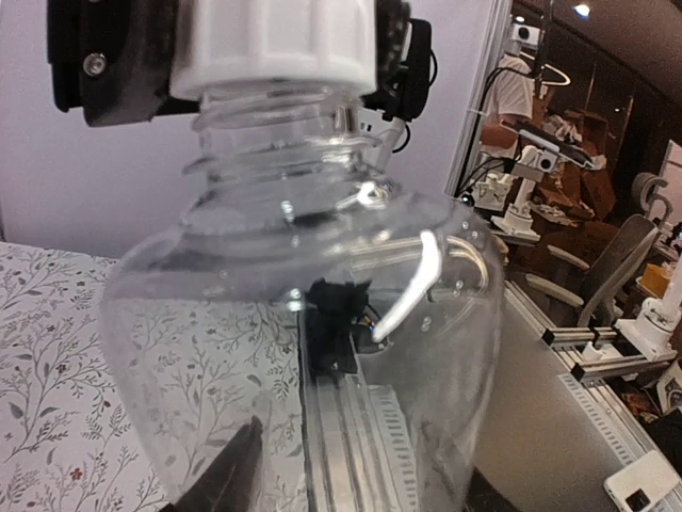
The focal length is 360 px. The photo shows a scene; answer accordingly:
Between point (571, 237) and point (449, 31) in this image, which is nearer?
point (449, 31)

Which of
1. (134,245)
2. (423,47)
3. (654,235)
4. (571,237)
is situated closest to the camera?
(423,47)

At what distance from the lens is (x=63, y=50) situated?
8.3cm

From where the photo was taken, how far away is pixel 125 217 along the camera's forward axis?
64.6 cm

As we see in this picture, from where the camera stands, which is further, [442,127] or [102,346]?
[442,127]

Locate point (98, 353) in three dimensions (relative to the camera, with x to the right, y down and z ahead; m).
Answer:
(-0.324, 0.139, 0.407)

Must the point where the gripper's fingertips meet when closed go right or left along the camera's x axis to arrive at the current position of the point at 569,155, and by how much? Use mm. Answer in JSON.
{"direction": "right", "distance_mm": 398}

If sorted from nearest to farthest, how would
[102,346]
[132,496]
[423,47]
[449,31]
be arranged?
1. [132,496]
2. [423,47]
3. [102,346]
4. [449,31]

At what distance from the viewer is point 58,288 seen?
1.627ft

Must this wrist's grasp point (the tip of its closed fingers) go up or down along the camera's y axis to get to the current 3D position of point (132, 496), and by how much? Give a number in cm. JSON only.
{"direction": "down", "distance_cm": 18.4}

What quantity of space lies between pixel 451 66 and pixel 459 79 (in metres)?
0.031

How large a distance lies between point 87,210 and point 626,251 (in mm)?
1766

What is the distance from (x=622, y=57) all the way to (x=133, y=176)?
5.195 metres

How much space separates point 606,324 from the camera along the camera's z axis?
3.940 feet

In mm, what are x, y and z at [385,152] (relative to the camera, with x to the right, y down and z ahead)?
(59, -123, 437)

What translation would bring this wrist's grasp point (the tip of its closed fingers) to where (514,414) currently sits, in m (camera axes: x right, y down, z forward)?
(0.261, 0.189, 0.364)

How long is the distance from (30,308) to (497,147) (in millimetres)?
909

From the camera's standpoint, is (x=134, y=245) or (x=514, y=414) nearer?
(x=514, y=414)

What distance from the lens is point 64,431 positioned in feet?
0.948

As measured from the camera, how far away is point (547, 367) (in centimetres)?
57.1

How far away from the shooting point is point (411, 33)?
1.173ft

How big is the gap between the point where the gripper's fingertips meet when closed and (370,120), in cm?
39.6

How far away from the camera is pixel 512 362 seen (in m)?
0.575

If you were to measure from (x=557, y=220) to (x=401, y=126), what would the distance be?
3355 mm

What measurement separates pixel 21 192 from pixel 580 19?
486.2 centimetres

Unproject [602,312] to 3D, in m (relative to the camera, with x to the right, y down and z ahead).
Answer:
(1.077, 0.247, 1.194)

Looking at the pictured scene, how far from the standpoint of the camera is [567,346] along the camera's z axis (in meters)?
0.645
